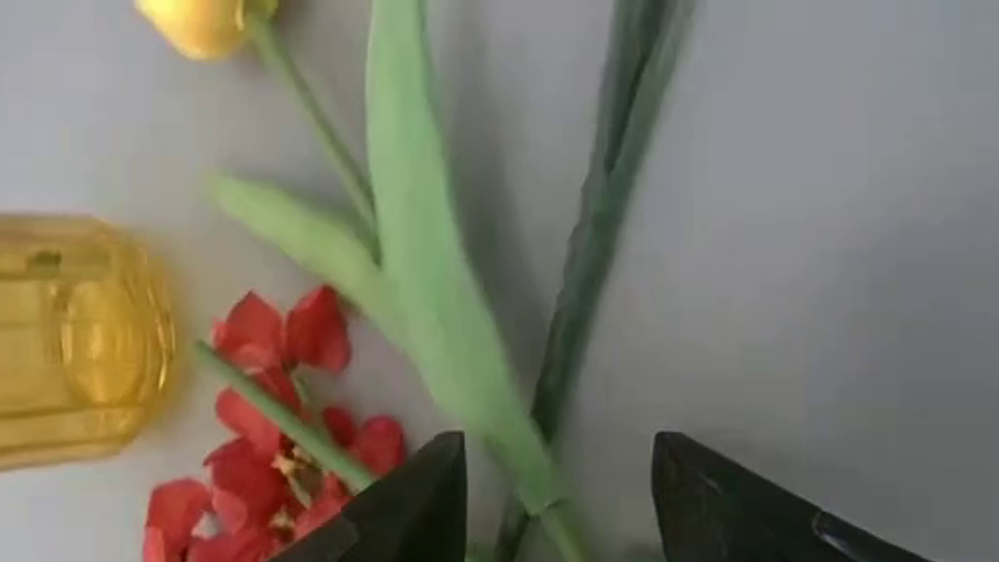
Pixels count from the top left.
> Robot self-check: advance 9 cm in gripper direction; still short of the yellow vase? True or false?
false
> Robot self-check: advance 3 cm in gripper direction; still short of the yellow tulip? True or false?
true
> Robot self-check: advance 3 cm in gripper direction; still short of the stem at (x=277, y=59)? True or false?
true
> Robot self-check: advance 6 cm in gripper direction; still short of the long leaf at (x=597, y=231)? True or false?
false
